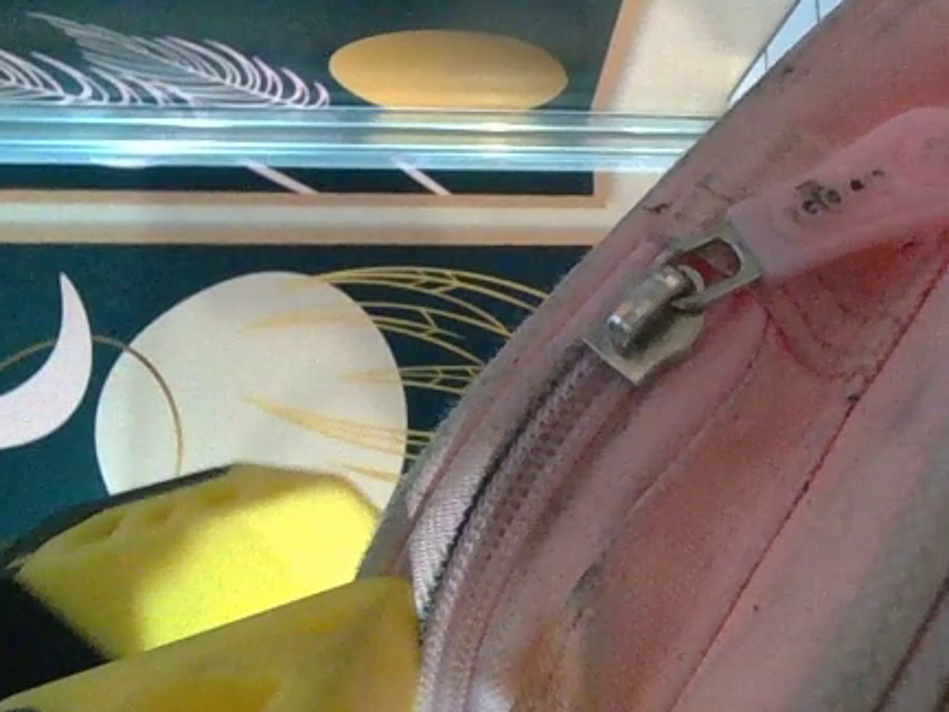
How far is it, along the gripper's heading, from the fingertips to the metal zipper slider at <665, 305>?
0.6 inches
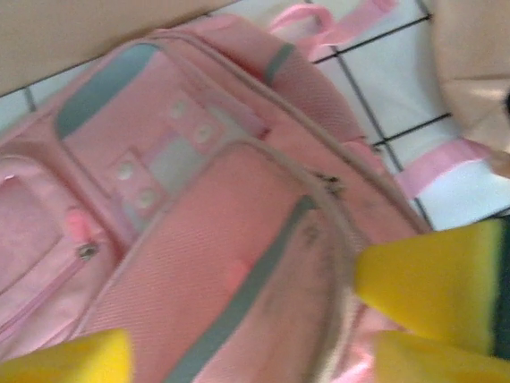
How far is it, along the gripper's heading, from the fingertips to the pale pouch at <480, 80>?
10.1 inches
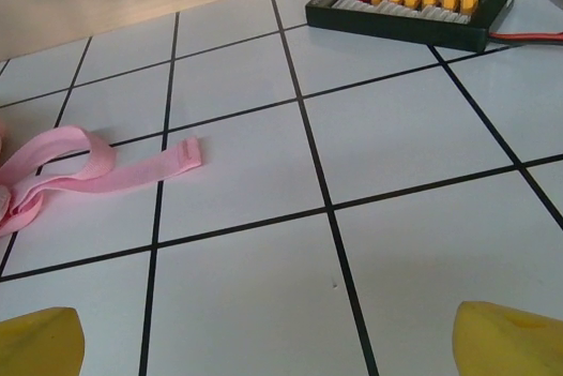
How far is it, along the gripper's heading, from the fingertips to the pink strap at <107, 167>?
7.6 inches
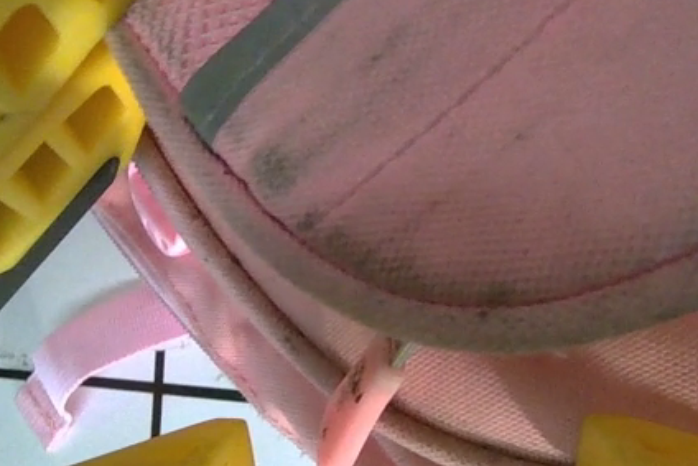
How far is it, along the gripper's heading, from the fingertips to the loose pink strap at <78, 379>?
4.5 inches
